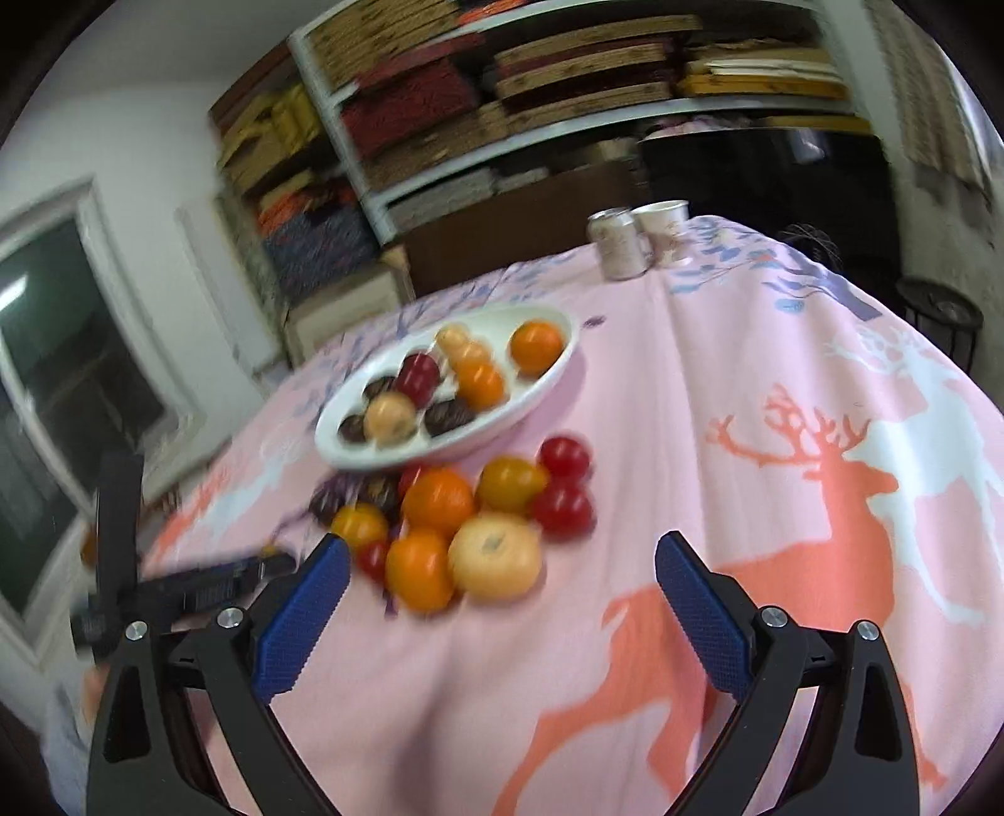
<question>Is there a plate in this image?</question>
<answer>yes</answer>
